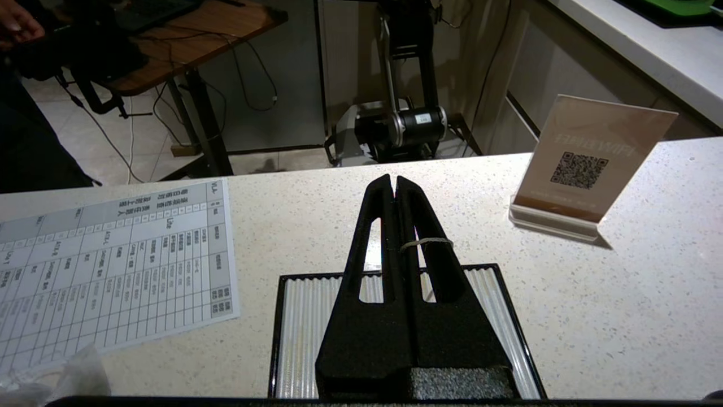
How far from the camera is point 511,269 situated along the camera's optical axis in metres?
0.398

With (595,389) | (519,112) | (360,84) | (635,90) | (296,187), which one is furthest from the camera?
(360,84)

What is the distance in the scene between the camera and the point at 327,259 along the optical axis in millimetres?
407

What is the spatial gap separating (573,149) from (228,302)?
0.385 m

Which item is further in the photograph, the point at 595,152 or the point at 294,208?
the point at 294,208

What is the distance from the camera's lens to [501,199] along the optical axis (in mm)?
468

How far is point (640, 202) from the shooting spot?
46.4 centimetres

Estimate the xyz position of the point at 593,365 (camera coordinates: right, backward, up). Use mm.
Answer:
(209, -330, -141)

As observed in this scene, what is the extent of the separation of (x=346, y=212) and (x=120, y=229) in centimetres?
27.1

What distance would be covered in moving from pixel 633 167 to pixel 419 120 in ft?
2.929

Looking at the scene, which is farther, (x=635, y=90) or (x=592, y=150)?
(x=635, y=90)

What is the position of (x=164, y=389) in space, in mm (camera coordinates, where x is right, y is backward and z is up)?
(-170, -315, -155)

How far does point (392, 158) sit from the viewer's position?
1444 mm

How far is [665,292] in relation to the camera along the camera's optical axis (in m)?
0.379

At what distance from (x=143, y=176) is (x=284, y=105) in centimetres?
76.1

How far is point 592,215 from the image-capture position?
1.394ft

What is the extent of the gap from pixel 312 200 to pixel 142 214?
21.0 cm

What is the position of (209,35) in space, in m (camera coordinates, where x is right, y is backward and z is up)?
(-0.395, -0.948, 0.450)

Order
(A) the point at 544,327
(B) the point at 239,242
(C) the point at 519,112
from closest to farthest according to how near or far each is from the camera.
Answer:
1. (A) the point at 544,327
2. (B) the point at 239,242
3. (C) the point at 519,112

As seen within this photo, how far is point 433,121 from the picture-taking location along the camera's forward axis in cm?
122.8

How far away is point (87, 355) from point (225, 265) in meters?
0.139

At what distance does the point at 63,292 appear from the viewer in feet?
1.247

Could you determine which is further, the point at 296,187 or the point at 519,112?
the point at 519,112
